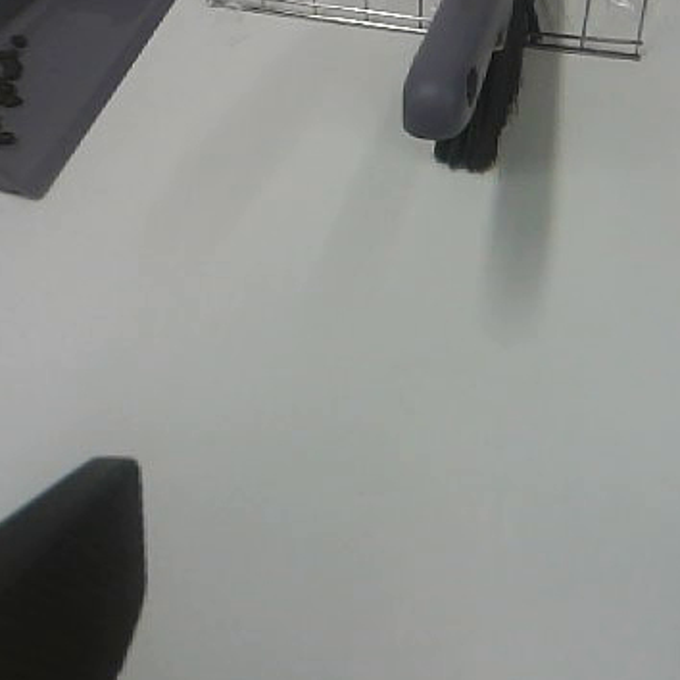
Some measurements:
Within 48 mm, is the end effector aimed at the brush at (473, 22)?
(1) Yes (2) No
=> (1) Yes
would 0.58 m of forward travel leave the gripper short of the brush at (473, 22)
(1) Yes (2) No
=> (2) No
